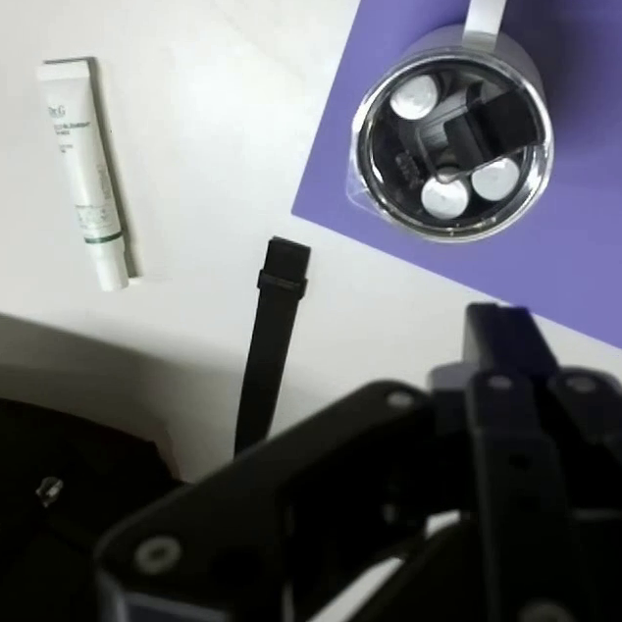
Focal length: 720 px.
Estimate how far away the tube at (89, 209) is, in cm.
43.9
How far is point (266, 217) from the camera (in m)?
0.44
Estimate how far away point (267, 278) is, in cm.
45.6
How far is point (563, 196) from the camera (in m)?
0.41
